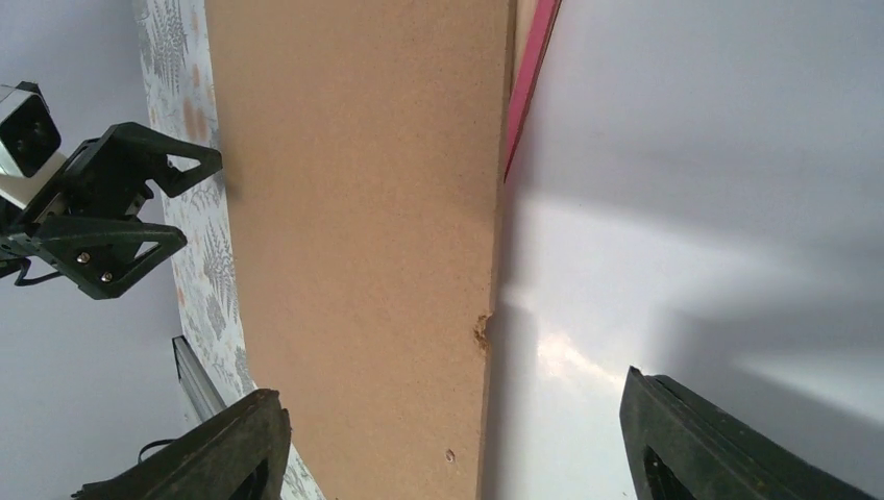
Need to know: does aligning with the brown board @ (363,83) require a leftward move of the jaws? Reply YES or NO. YES.
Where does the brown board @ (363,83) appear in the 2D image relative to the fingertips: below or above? Above.
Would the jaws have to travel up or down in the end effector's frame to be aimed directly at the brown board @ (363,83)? Up.
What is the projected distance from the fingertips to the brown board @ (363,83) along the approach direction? Approx. 11.4 centimeters.
